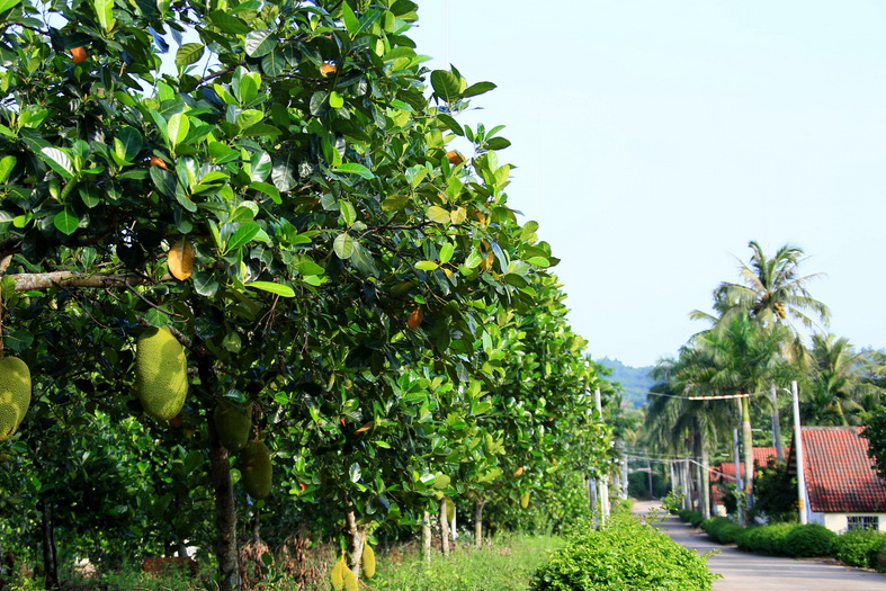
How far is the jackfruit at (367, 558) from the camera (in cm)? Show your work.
Endpoints: (368, 543), (368, 579)
True span ≈ 32.3 cm
Span in the image = 579 − 543 = 36 px
Focal length ≈ 900 px
Distance = focal length × true span / span in the image = 900 × 32.3 / 36 = 807.5 cm
